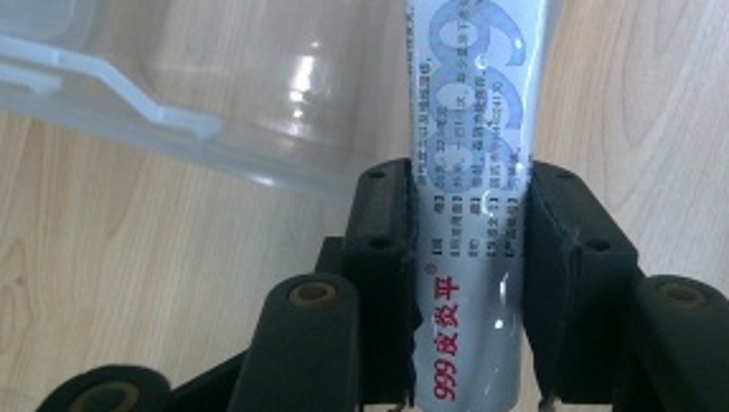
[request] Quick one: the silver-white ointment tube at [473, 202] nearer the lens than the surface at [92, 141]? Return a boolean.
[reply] true
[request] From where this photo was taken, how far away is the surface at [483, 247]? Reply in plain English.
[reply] Depth: 3.6 inches.
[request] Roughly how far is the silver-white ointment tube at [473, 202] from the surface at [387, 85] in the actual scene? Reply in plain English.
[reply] roughly 6.5 inches
